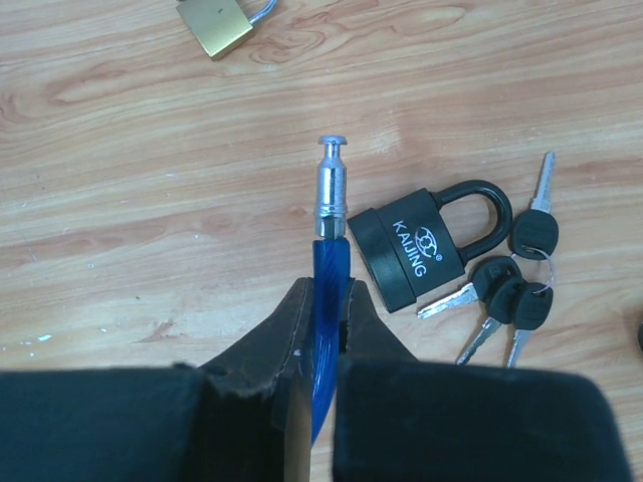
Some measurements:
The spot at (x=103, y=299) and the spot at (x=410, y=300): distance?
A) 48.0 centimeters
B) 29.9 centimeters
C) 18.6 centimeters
C) 18.6 centimeters
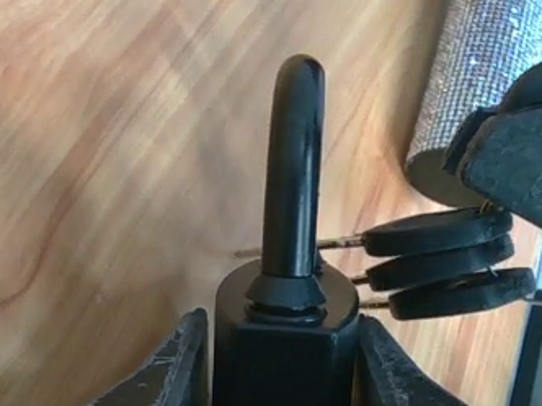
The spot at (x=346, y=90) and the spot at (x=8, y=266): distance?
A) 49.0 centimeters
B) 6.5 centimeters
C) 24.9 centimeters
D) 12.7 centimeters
D) 12.7 centimeters
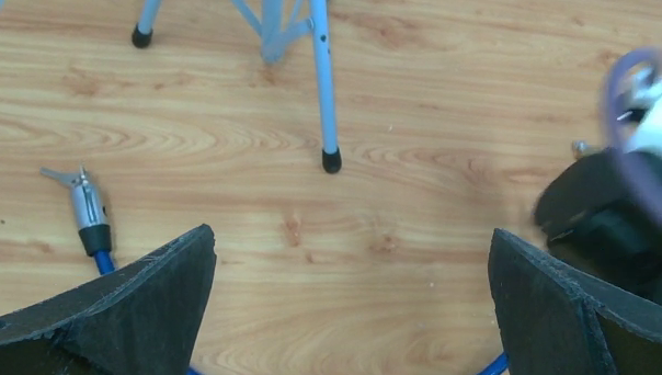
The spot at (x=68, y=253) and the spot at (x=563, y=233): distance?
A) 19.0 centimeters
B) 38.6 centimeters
B) 38.6 centimeters
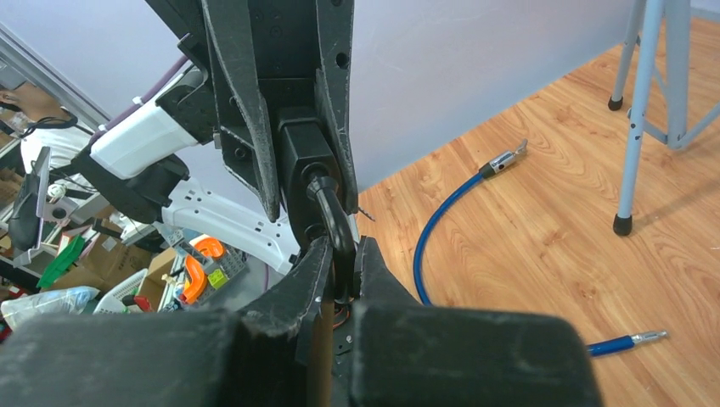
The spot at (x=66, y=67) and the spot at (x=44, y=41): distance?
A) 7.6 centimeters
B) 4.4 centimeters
B) 4.4 centimeters
